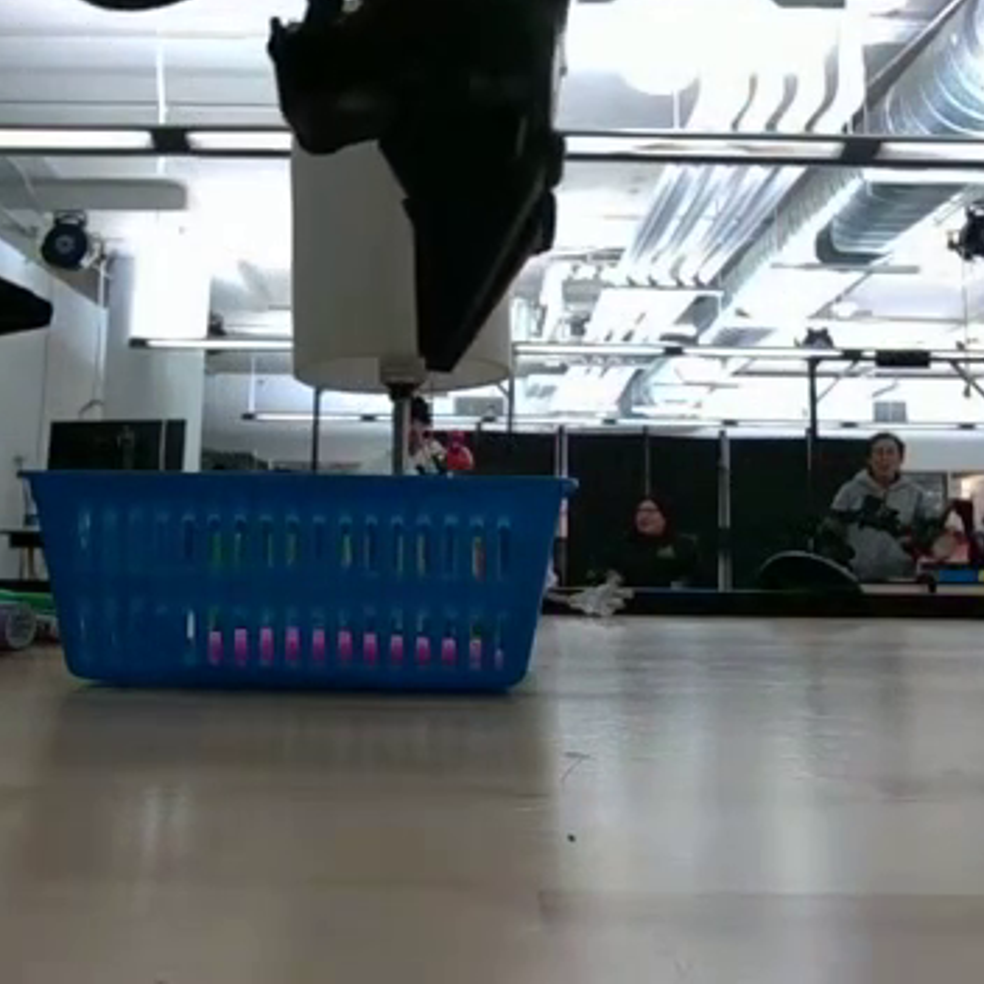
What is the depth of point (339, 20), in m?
0.327
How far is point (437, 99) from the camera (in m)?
0.325
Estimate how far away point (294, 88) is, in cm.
34.6
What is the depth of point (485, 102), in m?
0.328
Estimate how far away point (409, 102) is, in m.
0.352
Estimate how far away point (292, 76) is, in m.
0.346
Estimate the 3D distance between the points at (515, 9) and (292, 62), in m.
0.114
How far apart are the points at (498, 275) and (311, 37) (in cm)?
11.1
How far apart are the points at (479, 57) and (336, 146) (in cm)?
13.4
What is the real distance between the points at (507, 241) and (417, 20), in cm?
8.7
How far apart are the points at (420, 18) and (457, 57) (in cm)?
1.5
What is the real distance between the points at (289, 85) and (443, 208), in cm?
7.7
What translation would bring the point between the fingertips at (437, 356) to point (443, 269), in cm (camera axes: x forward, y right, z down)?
-1.9, 0.3, -2.9
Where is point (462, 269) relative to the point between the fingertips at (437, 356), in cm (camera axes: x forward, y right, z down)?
-2.0, 1.0, -2.9
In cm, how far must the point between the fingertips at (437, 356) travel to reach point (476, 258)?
4.2
